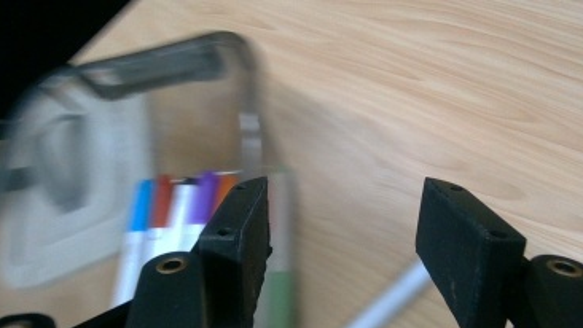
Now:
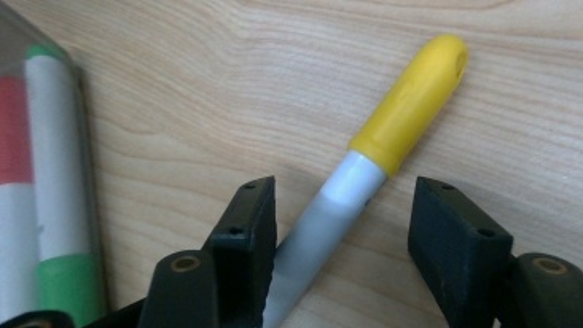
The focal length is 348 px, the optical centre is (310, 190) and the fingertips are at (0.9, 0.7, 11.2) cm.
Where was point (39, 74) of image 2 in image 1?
[279, 183]
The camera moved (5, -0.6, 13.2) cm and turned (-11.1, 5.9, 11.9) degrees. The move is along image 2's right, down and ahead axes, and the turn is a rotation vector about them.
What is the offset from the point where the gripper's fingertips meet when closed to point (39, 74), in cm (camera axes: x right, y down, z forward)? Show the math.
Same point in image 1: (279, 183)
Lens distortion: small
Corrected for the turn = (279, 183) rotated by (11.1, -5.9, -11.9) degrees = (234, 125)
Disparity in x = 234 − 39 = 195 px
Pixels from centre = 234 − 310 = -76 px
Depth = (focal length × move right − pixels from centre × move ahead) ÷ disparity = (348 × 5 − (-76) × 13.2) ÷ 195 = (1740 − (-1003.2)) ÷ 195 = 2743.2 ÷ 195 = 14.1 cm
Right of the camera ≈ -11.1 cm
Down from the camera ≈ -4.8 cm
From the fingertips = (right, down, depth) − fingertips = (-11.1, -4.8, 14.1) − (0.9, 0.7, 11.2) = (-12.0, -5.5, 2.9) cm
Between the fingers? no
